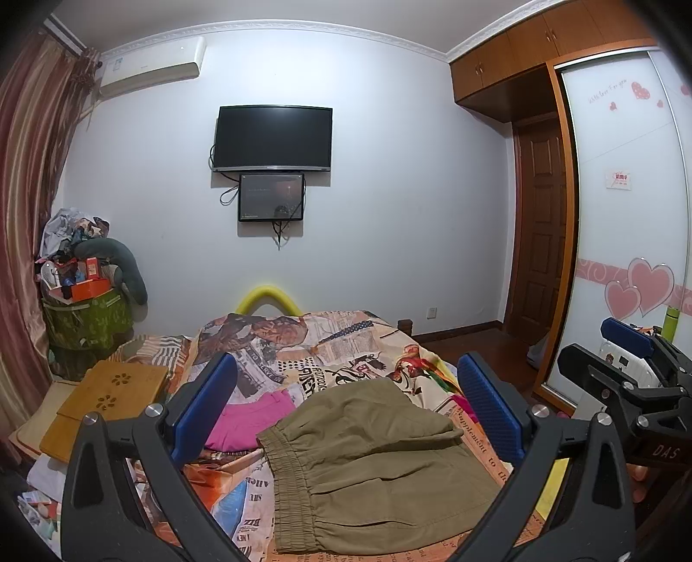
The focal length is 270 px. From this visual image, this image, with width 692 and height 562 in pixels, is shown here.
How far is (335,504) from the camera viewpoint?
26.9 cm

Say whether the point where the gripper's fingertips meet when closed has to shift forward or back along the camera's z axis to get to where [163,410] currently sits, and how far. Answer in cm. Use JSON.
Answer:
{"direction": "back", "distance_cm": 6.8}

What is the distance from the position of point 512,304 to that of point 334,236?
179.3 centimetres

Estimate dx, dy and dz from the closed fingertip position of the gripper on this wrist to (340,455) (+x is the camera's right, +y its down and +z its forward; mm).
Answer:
(-13, 278, 265)

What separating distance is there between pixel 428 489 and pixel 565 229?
6.986 ft

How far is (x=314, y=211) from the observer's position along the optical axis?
65.20 inches

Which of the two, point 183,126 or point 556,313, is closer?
point 556,313

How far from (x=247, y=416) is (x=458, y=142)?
89.35 inches

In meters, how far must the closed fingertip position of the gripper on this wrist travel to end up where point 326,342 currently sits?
0.78

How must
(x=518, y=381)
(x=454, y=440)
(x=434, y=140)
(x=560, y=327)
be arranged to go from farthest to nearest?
(x=434, y=140) > (x=518, y=381) > (x=560, y=327) > (x=454, y=440)

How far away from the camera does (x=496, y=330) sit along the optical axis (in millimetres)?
2310

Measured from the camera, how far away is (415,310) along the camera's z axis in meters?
2.04

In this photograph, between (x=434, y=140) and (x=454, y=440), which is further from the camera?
(x=434, y=140)

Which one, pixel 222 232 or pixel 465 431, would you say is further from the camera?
pixel 222 232

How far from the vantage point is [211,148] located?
1.38 metres

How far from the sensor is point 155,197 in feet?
4.35

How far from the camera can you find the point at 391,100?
162.9 centimetres

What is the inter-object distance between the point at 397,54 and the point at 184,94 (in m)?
1.63

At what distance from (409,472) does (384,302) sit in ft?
5.29

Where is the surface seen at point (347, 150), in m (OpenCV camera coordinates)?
(-0.004, -0.849, 1.628)

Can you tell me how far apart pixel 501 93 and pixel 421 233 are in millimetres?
1328

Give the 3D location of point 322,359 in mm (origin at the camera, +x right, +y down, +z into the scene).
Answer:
(-81, 265, 837)

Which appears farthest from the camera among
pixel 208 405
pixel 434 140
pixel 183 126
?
pixel 434 140

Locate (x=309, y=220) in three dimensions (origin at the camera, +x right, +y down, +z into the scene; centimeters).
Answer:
(-24.6, -37.1, 165.8)

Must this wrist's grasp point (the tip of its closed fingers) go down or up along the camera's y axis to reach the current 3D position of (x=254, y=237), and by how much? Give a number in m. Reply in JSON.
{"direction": "up", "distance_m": 0.288}

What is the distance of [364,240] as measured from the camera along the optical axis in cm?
179.3

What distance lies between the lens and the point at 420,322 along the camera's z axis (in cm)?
208.8
